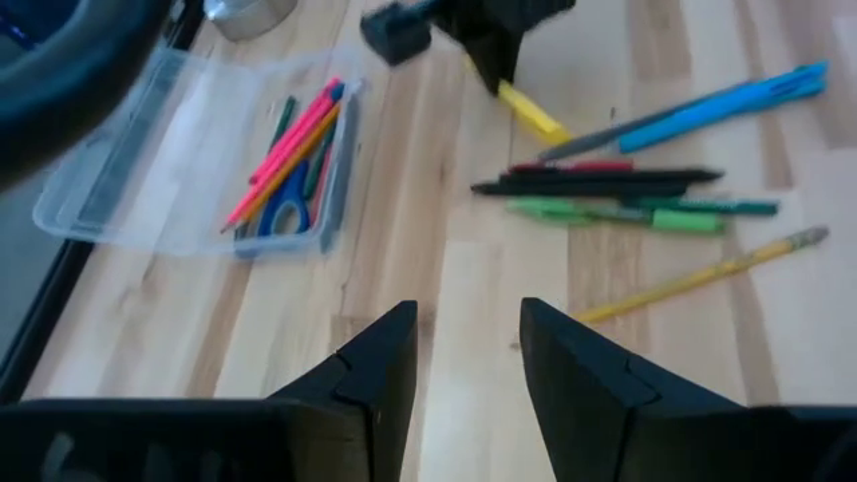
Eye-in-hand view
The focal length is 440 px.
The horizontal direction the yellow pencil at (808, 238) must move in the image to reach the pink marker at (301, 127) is left.
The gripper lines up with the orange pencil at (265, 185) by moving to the left.
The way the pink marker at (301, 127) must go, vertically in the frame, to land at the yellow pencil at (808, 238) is down.
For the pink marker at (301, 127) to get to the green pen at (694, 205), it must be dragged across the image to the right.
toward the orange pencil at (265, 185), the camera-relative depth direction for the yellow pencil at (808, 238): farther
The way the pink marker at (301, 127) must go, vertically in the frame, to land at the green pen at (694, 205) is down.
